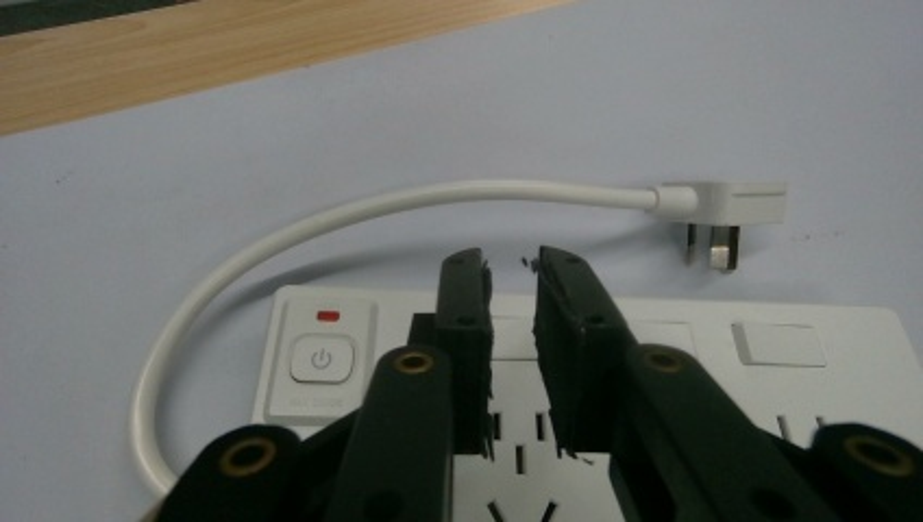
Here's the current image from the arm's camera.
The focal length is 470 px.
Q: A crop window is centered on the plug at (x=741, y=203). To re-center it on the power button at (x=321, y=353), which way should it slide, right or left?
A: left
Q: In which direction, leftward or rightward from the camera, would a sideways sweep of the plug at (x=741, y=203) bring it into contact with the power button at (x=321, y=353)?
A: leftward
Q: If a printer prints this photo starting from its top edge, which of the power button at (x=321, y=353) or the plug at (x=741, y=203) gets printed first?
A: the plug
Q: Scanning the photo from top to bottom, which of the plug at (x=741, y=203) or the power strip at (x=815, y=364) would you reach first?
A: the plug
